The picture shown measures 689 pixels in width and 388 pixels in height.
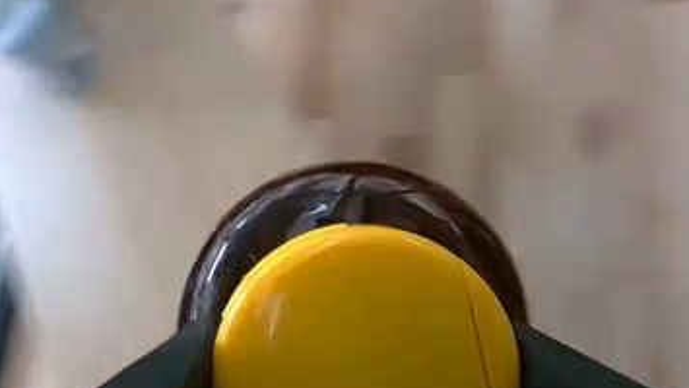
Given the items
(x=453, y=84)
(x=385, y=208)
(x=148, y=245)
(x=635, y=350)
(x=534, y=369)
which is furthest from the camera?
(x=453, y=84)

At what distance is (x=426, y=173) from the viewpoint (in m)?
0.486

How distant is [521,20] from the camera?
50.9 cm

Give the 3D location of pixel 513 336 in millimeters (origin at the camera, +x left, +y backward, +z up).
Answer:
(-26, -96, -22)

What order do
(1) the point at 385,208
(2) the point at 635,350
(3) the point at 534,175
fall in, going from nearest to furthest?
(1) the point at 385,208 < (2) the point at 635,350 < (3) the point at 534,175

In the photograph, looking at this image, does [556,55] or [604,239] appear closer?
[604,239]

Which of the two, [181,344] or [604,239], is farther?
[604,239]

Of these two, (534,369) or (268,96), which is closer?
(534,369)

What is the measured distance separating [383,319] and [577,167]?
0.404 metres

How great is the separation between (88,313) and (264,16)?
12.98 inches

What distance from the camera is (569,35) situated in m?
0.492

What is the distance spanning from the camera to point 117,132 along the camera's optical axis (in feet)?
1.302

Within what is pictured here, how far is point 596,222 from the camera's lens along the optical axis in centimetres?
43.9

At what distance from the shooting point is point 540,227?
0.448m

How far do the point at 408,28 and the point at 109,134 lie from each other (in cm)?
26.4

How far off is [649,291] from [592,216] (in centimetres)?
6.2

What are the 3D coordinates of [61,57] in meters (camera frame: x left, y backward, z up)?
(0.176, -0.388, 0.085)

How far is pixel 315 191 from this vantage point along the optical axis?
115 millimetres

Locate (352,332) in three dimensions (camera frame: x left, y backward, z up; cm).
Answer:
(-0.1, -8.6, -1.9)

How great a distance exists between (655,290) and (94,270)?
1.172 feet

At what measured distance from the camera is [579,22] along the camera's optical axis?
494mm

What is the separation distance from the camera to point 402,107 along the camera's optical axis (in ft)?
1.680

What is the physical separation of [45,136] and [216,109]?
125 millimetres
